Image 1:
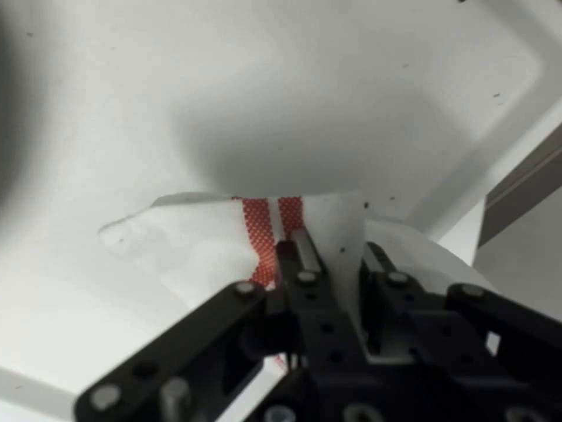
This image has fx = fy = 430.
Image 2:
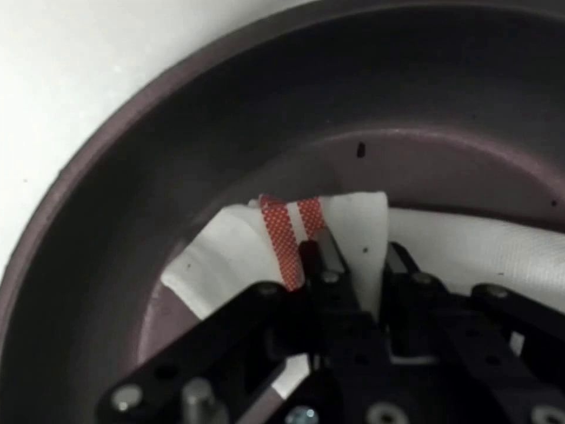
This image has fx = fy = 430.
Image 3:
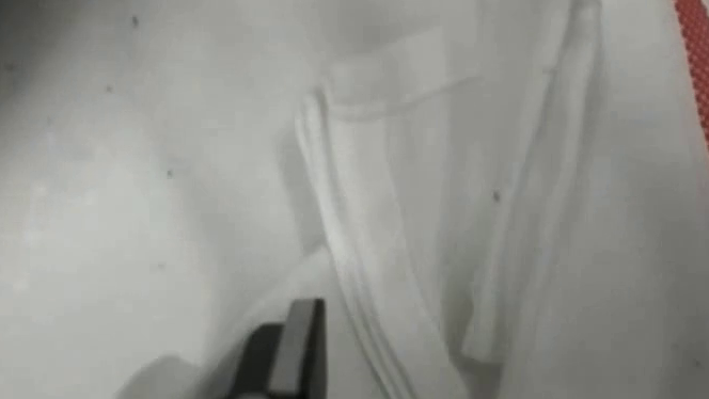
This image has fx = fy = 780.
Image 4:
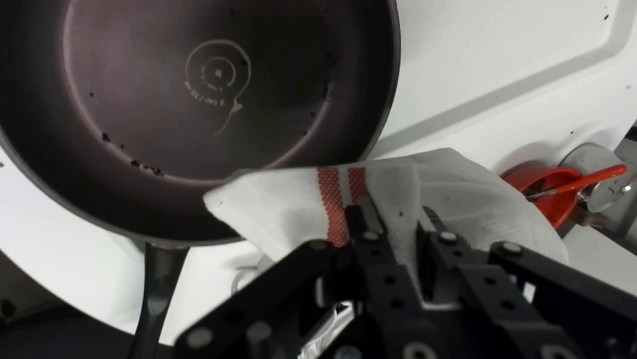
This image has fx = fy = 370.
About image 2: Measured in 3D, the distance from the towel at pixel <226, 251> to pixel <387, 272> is 0.071 m.
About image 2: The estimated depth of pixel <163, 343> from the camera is 0.205 m.
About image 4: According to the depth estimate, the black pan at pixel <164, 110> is 0.326 m from the camera.
